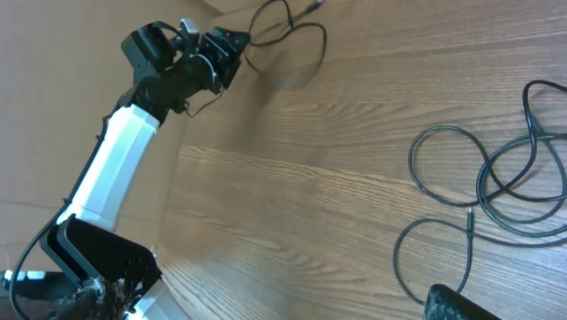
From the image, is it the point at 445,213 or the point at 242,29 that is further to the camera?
the point at 242,29

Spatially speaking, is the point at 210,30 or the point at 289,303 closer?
the point at 289,303

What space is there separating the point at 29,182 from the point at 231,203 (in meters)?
0.448

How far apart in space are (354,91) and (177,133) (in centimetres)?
55.9

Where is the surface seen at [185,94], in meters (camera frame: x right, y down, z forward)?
(-0.157, -0.104, 0.582)

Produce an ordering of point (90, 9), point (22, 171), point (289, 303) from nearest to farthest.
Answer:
point (289, 303) → point (22, 171) → point (90, 9)

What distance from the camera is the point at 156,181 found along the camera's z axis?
99.2 centimetres

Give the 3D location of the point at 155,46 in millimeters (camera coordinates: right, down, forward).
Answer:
(-197, -174, 557)

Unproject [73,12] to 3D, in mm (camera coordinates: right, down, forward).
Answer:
(-473, -330, 810)

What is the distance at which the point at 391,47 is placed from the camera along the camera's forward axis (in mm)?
626

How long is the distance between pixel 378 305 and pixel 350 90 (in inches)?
14.47

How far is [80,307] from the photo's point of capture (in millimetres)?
74

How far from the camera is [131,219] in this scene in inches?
37.69

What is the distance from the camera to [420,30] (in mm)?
595

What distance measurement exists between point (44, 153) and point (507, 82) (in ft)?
2.941

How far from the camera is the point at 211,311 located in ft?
2.619

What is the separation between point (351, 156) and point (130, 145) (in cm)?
35.6

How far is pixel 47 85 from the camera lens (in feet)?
2.599

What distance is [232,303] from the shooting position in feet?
2.491

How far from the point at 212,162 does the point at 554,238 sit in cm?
69.6

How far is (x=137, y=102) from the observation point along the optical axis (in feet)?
1.659

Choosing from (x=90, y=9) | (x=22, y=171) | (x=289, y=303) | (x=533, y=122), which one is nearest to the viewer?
(x=533, y=122)

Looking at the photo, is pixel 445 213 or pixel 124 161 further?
pixel 445 213
